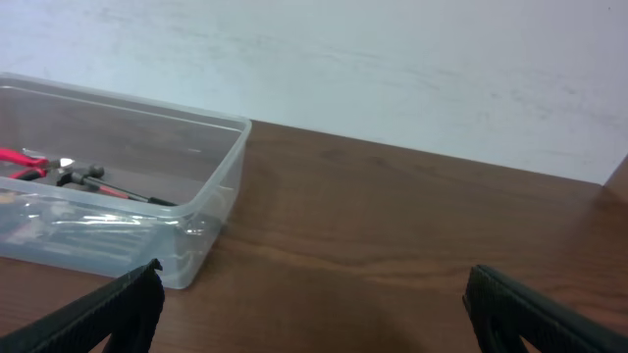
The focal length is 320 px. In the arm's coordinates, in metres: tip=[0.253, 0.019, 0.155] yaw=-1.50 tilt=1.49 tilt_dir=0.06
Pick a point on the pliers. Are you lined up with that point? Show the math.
Pliers: pixel (40, 166)
Where the gripper would land if it went straight down: below the picture
Gap right in the picture: about -0.293 m
Gap up in the picture: about 0.247 m
Picture right, in the arm's axes = (cos(yaw), sin(yaw)) = (cos(-1.50), sin(-1.50)) = (0.071, -0.997)
Picture up, in the arm's axes = (-sin(yaw), cos(yaw)) = (0.997, 0.071)
Move = gap right * picture right + gap up * picture up = -0.293 * (0.071, -0.997) + 0.247 * (0.997, 0.071) = (0.225, 0.310) m
Target = tip + move = (0.253, 0.019) + (0.225, 0.310) = (0.478, 0.329) m
Length of the move = sqrt(0.225^2 + 0.310^2) = 0.383 m
Lined up (within 0.02 m)? 0.383 >= 0.02, so no
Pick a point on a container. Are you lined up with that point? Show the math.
Container: pixel (167, 147)
Where the gripper would land if it went straight down: below the picture
Gap right in the picture: about -0.172 m
Gap up in the picture: about 0.303 m
Picture right, in the arm's axes = (cos(yaw), sin(yaw)) = (cos(-1.50), sin(-1.50)) = (0.071, -0.997)
Picture up, in the arm's axes = (-sin(yaw), cos(yaw)) = (0.997, 0.071)
Move = gap right * picture right + gap up * picture up = -0.172 * (0.071, -0.997) + 0.303 * (0.997, 0.071) = (0.290, 0.193) m
Target = tip + move = (0.253, 0.019) + (0.290, 0.193) = (0.543, 0.212) m
Length of the move = sqrt(0.290^2 + 0.193^2) = 0.348 m
Lined up (within 0.02 m)? 0.348 >= 0.02, so no
